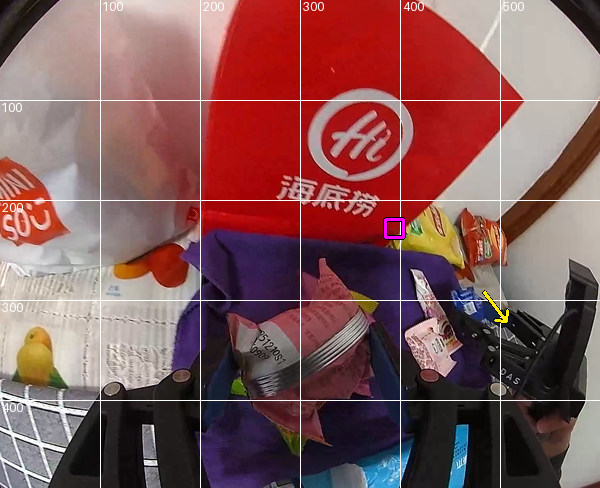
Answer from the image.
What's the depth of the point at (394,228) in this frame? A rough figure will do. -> About 0.27 m
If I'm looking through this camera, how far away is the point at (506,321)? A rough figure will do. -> About 0.20 m
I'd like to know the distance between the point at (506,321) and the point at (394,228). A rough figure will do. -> About 0.17 m
